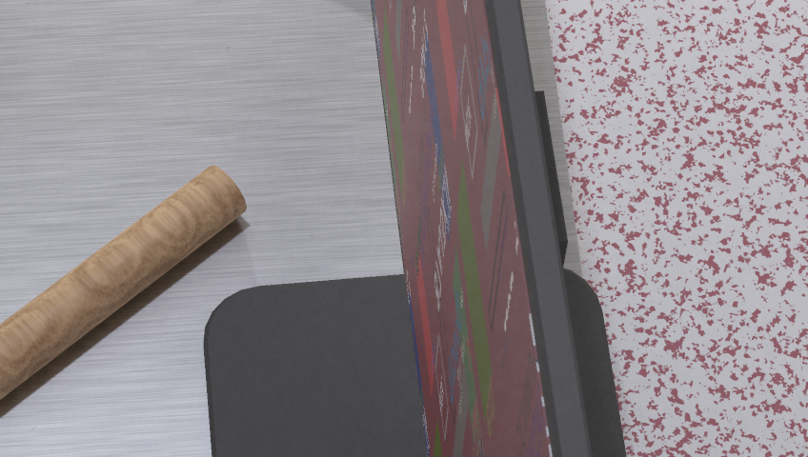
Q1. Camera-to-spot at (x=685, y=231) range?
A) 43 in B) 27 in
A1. A) 43 in

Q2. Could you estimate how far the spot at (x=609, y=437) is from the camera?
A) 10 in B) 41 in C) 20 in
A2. B) 41 in

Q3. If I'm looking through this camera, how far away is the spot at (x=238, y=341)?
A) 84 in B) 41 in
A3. B) 41 in

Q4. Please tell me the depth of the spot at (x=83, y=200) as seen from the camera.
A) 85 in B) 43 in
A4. B) 43 in

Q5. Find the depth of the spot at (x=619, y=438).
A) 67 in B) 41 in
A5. B) 41 in

